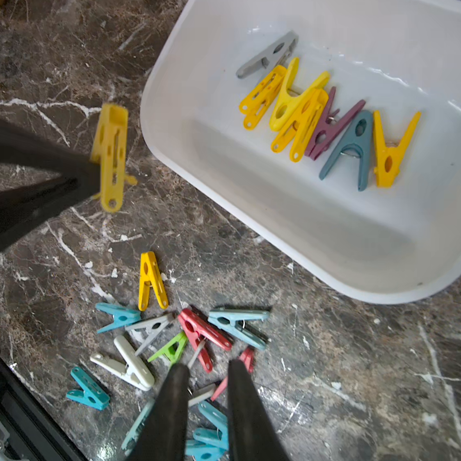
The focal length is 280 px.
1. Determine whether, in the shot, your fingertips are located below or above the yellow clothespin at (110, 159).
In the shot, the fingertips are below the yellow clothespin at (110, 159).
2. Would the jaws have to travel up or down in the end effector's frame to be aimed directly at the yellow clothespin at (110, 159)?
Shift up.
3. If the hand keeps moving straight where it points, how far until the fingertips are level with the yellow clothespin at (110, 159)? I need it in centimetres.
9.3 centimetres.
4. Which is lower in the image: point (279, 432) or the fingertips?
Point (279, 432) is lower in the image.
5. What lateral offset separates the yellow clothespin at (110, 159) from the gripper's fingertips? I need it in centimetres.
Roughly 5.7 centimetres left.
